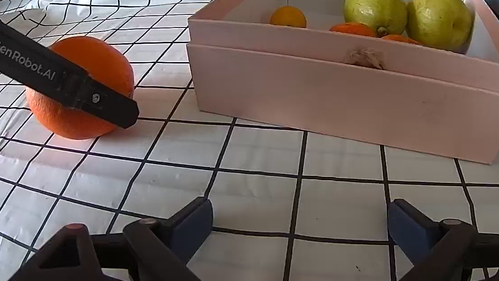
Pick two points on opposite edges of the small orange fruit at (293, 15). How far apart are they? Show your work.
Physical size ~ 3.0 cm
Edges: (272, 14), (305, 17)
Apparent size = sqrt((305 - 272)**2 + (17 - 14)**2) = 33 px
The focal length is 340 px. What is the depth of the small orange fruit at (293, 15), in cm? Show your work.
Depth = focal length * physical size / apparent size = 340 * 3.0 / 33 = 30.9 cm
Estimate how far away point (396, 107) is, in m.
0.181
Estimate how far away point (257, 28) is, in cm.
17.6
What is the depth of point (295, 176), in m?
0.182
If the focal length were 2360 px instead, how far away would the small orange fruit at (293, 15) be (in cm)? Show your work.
Depth = focal length * physical size / apparent size = 2360 * 3.0 / 33 = 214.5 cm
